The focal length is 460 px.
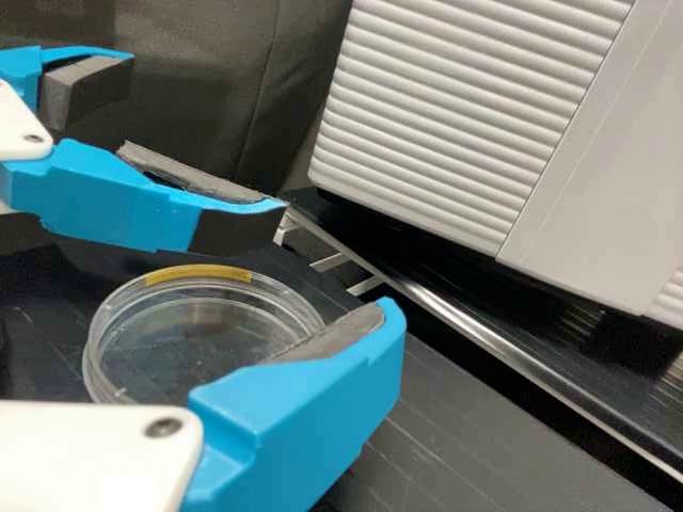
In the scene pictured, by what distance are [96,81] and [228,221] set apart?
118 mm

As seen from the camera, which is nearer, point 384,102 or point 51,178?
point 51,178

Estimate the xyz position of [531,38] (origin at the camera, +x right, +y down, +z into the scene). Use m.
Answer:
(0.084, -0.096, 0.208)

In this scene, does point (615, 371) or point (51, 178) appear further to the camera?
point (615, 371)

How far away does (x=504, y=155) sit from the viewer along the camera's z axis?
0.233 metres

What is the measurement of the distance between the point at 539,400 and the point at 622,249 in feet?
0.292

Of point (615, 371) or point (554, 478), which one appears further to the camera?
point (615, 371)

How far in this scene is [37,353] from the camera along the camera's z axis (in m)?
0.174

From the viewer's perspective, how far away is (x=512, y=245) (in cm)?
25.1

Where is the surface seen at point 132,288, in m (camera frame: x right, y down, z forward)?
(-0.084, 0.014, 0.189)

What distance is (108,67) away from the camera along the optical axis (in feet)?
0.817

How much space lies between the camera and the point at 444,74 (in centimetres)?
22.5

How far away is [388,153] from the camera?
0.250 m

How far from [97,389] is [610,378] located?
0.826 ft

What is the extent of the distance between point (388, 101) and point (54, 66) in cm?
16.8

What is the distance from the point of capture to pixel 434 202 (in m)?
0.253

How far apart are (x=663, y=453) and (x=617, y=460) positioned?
0.021 m

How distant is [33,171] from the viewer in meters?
0.167

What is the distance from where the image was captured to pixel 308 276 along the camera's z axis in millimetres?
263

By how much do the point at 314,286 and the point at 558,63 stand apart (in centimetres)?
15.9

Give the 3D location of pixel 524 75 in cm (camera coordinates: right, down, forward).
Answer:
(8.4, -8.3, 21.6)
